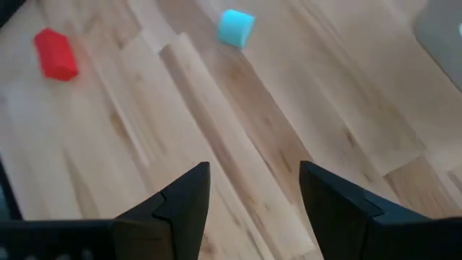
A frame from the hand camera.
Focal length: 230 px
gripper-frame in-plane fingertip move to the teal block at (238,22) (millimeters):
7 left, 77 up
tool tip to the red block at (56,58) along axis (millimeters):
222
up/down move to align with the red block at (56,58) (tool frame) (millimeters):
38 up
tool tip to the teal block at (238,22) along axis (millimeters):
176
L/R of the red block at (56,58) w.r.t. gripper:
left
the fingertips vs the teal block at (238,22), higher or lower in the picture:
lower
